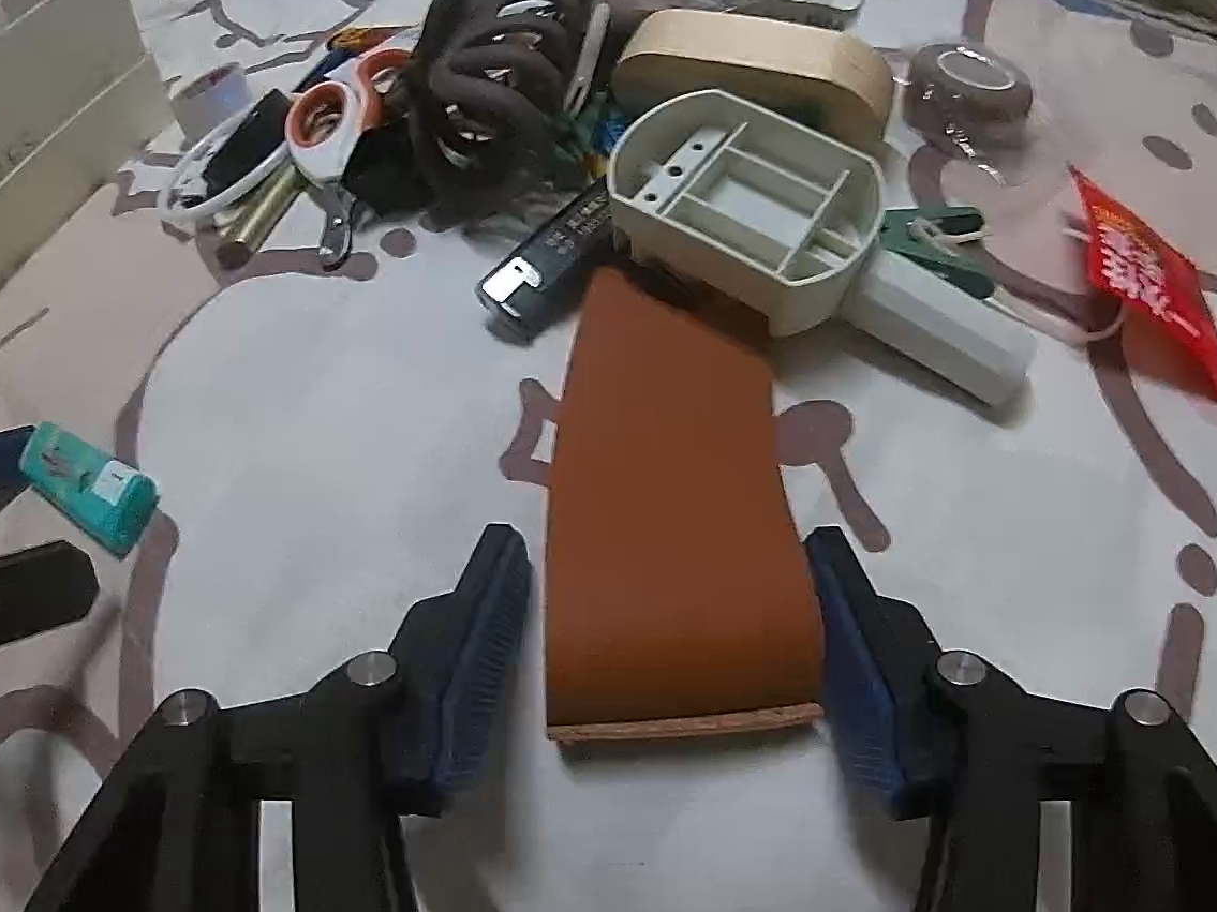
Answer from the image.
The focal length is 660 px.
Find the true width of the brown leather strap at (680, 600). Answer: roughly 1.6 inches
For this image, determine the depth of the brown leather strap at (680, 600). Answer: Close to 3.8 inches.
